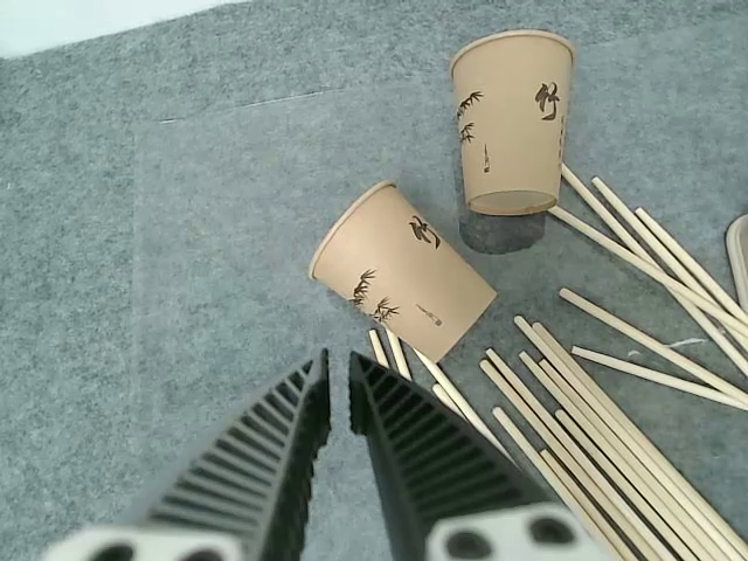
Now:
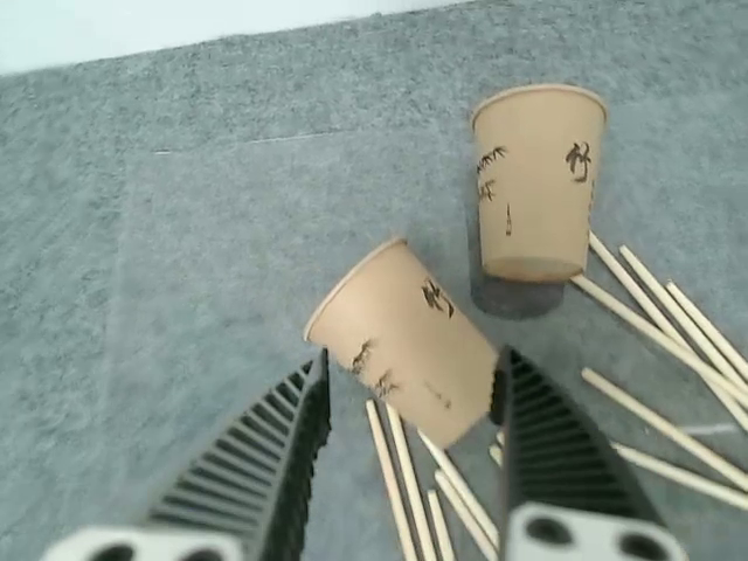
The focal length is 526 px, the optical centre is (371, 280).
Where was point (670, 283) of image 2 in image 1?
[639, 208]
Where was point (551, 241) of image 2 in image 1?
[525, 175]
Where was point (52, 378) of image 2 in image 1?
[88, 330]
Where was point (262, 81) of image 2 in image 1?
[253, 46]
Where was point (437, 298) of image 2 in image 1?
[424, 232]
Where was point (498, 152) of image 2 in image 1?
[474, 97]
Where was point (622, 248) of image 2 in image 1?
[594, 179]
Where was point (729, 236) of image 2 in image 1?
[694, 162]
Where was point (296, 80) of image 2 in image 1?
[285, 43]
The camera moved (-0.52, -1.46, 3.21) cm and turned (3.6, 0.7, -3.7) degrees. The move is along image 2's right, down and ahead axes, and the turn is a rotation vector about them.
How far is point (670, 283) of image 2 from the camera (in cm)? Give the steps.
Same point in image 1: (639, 208)
Lens distortion: small
Without the rotation = (639, 208) rotated by (-3.6, -0.7, 3.7) degrees = (632, 259)
Disparity in x = 632 - 670 = -38 px
Pixels from centre = 632 - 371 = 261 px
Depth = (focal length * move right - pixels from centre * move ahead) / disparity = (526 * (-0.52) - 261 * 3.21) / (-38) = (-273.52 - 837.81) / (-38) = -1111.33 / (-38) = 29.2 cm
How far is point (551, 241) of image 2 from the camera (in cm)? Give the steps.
Same point in image 1: (525, 175)
Lens distortion: small
Without the rotation = (525, 175) rotated by (-3.6, -0.7, 3.7) degrees = (522, 219)
Disparity in x = 522 - 551 = -29 px
Pixels from centre = 522 - 371 = 151 px
Depth = (focal length * move right - pixels from centre * move ahead) / disparity = (526 * (-0.52) - 151 * 3.21) / (-29) = (-273.52 - 484.71) / (-29) = -758.23 / (-29) = 26.1 cm
